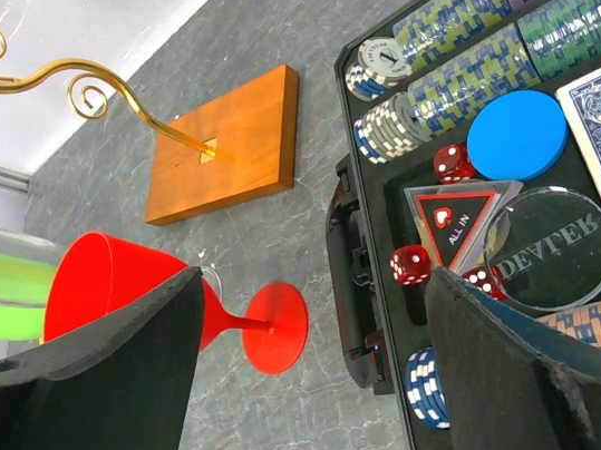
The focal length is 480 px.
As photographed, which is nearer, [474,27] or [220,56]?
[474,27]

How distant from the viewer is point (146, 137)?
2.122ft

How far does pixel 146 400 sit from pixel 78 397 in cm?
3.0

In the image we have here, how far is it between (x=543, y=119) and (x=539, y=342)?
0.182 m

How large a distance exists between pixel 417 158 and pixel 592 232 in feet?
0.353

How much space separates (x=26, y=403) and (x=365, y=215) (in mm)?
252

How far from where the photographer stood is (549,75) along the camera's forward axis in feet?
0.783

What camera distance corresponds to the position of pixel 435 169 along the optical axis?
0.900 feet

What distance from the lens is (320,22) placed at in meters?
0.464

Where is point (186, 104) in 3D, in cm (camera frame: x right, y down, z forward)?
(-14.0, -14.9, 59.9)

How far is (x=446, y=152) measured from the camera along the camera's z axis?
0.269 meters

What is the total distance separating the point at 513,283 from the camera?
22.5cm

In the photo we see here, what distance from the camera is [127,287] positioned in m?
0.267

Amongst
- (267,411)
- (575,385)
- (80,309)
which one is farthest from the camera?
(267,411)

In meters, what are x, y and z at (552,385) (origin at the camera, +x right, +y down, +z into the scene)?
(0.036, 0.023, 0.068)

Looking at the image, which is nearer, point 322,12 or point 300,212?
point 300,212

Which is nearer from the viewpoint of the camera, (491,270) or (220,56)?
(491,270)

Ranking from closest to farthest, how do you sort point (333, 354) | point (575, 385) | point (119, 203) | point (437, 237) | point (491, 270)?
point (575, 385) < point (491, 270) < point (437, 237) < point (333, 354) < point (119, 203)

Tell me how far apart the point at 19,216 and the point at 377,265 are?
2.961 ft

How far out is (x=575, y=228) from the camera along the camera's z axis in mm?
211

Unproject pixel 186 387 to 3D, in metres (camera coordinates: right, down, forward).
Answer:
(-0.030, 0.042, 0.127)

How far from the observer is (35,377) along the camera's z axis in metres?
0.069

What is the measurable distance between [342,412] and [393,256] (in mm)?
133
